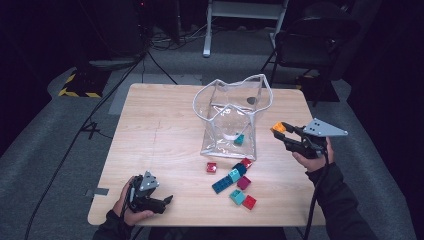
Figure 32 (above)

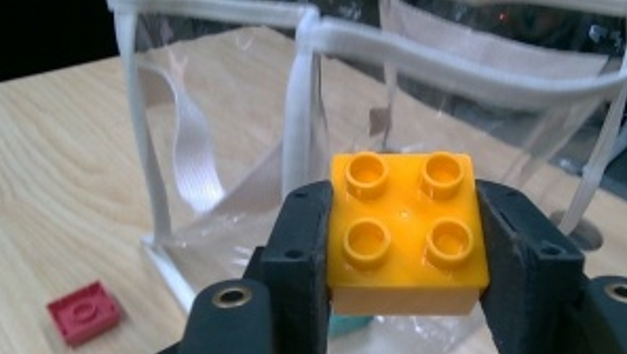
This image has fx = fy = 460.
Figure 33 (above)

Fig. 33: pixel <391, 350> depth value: 28.4 cm.
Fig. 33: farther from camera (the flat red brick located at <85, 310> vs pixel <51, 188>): Pixel <51, 188>.
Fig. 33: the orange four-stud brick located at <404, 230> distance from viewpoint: 9.5 cm.
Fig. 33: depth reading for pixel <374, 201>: 10.1 cm.
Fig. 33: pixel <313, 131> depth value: 17.2 cm.
